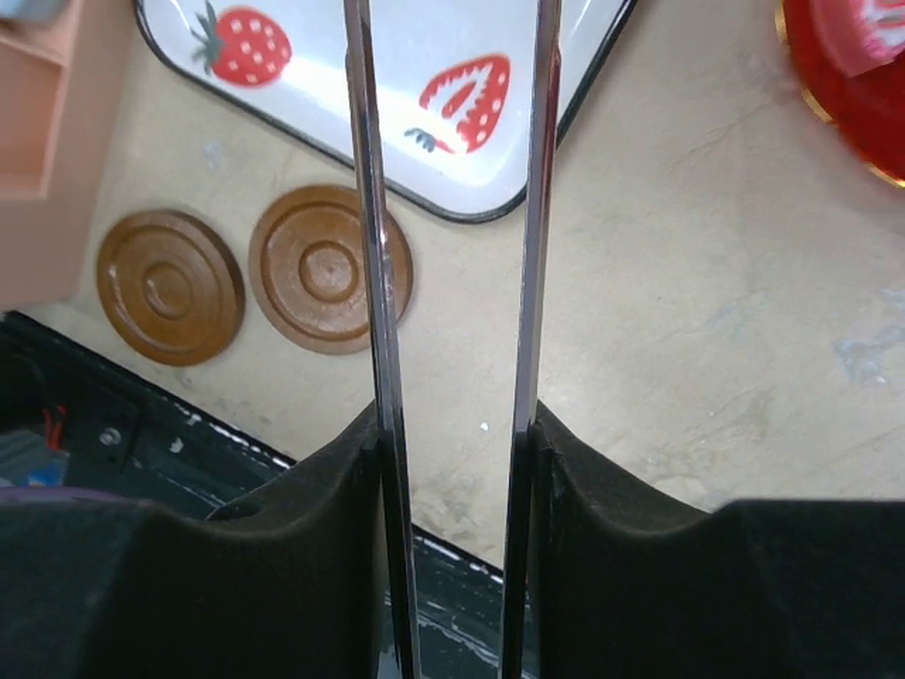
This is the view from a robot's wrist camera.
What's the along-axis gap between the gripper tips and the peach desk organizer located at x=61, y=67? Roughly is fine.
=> I'd say 0.26 m.
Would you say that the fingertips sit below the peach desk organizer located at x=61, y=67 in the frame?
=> Yes.
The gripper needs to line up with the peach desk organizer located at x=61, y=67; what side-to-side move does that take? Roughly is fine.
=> Something like 0.24 m to the left.
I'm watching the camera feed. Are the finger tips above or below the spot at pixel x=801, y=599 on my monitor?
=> The finger tips appear above the spot at pixel x=801, y=599 in the photo.
